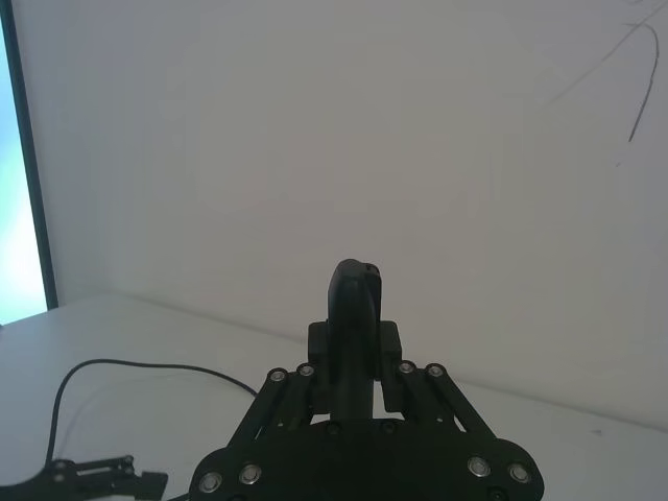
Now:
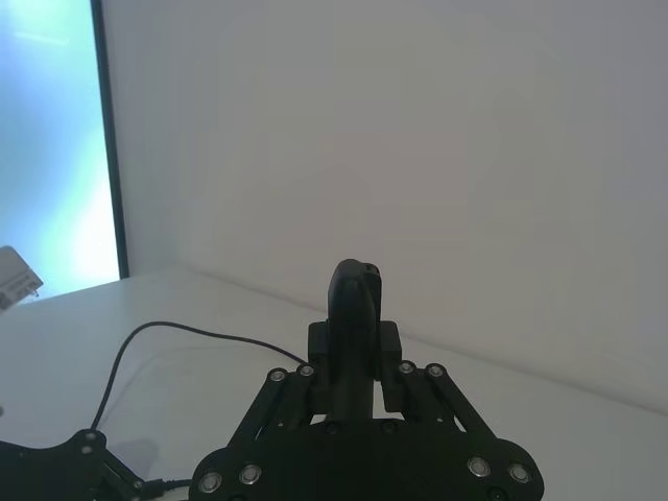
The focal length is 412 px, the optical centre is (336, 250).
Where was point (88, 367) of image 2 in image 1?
[23, 405]
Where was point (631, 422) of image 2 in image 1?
[528, 416]
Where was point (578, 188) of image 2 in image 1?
[480, 217]
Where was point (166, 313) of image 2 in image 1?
[105, 342]
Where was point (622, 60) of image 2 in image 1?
[508, 111]
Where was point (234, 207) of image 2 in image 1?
[172, 232]
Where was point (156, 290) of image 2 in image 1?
[93, 318]
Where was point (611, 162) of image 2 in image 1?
[504, 195]
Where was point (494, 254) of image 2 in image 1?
[414, 274]
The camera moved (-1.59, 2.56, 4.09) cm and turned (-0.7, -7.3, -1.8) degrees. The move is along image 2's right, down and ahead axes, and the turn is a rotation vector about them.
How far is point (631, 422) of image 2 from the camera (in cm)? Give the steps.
Match in image 1: (528, 416)
Lens distortion: small
Corrected for the turn = (528, 416) rotated by (0.7, 7.3, 1.8) degrees = (589, 429)
Shift in x = 589 - 631 = -42 px
Pixels from centre = 589 - 336 = 253 px
Depth = (focal length * move right - pixels from centre * move ahead) / shift = (412 * (-1.59) - 253 * 4.09) / (-42) = (-655.08 - 1034.77) / (-42) = -1689.85 / (-42) = 40.2 cm
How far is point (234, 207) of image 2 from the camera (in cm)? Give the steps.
Match in image 1: (172, 232)
Lens distortion: small
Corrected for the turn = (172, 232) rotated by (0.7, 7.3, 1.8) degrees = (231, 224)
Shift in y = 224 - 207 = 17 px
Pixels from centre = 224 - 250 = -26 px
Depth = (focal length * move down - pixels from centre * move ahead) / shift = (412 * 2.56 - (-26) * 4.09) / 17 = (1054.72 - (-106.34)) / 17 = 1161.06 / 17 = 68.3 cm
